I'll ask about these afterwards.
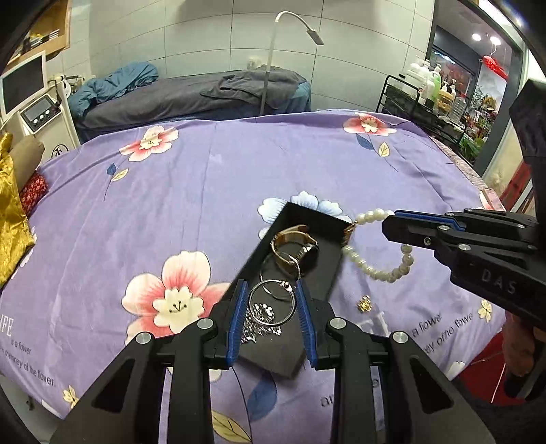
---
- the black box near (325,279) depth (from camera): 0.249 meters
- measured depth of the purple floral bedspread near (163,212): 0.304 meters
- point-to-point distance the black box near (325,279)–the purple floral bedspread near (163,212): 0.263 meters
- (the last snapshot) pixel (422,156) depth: 0.388 meters
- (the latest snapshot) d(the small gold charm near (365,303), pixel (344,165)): 0.290 meters
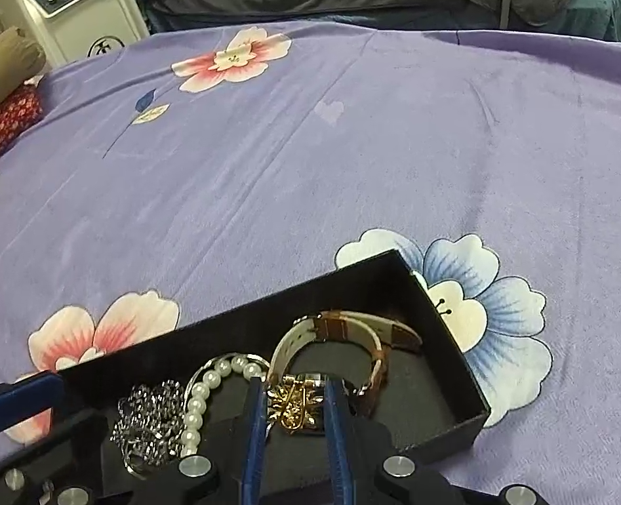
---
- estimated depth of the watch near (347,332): 0.205 meters
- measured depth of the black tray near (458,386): 0.162 meters
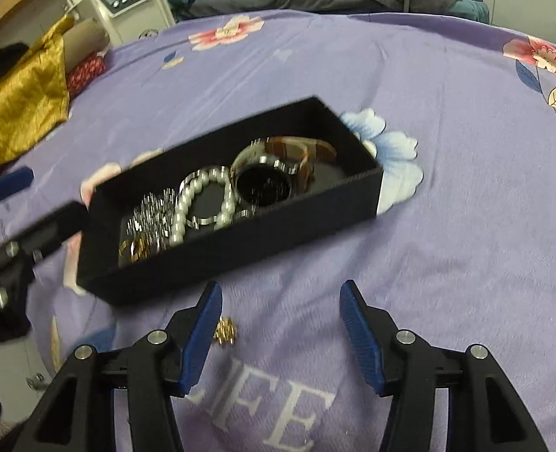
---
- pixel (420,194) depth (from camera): 0.157 meters
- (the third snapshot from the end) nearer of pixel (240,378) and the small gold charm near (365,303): Pixel (240,378)
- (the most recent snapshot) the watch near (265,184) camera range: 0.168 meters
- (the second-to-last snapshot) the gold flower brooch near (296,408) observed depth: 0.182 meters
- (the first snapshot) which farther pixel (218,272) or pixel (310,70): Pixel (310,70)
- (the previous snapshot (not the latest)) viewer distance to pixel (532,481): 0.135 meters
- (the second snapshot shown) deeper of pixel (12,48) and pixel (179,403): Pixel (12,48)
